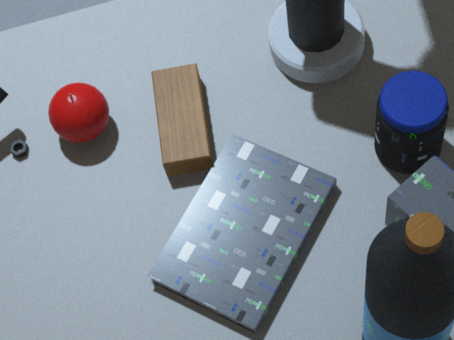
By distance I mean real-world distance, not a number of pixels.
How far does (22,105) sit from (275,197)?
0.357m

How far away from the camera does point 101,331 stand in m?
1.071

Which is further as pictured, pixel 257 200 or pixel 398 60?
pixel 398 60

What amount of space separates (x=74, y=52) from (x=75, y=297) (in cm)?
33.7

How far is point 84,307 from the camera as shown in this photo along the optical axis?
1086 millimetres

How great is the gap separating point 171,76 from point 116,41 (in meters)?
0.118

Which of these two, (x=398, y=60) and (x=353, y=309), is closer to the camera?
(x=353, y=309)

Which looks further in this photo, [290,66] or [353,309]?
[290,66]

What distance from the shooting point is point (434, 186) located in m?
1.020

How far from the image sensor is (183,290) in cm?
106.2

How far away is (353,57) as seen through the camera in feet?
3.806

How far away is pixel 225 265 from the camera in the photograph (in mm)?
1069

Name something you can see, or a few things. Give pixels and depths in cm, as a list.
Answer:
- jar (410, 121): 101.8 cm
- book (243, 232): 108.4 cm

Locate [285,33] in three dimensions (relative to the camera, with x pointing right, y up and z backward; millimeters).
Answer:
(72, 169, -1179)

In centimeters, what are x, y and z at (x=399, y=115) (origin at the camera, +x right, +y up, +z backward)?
(18.5, 5.8, -102.3)

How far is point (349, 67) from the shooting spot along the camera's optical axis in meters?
1.173

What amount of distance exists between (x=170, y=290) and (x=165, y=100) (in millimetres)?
232

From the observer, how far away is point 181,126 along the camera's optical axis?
1137 millimetres
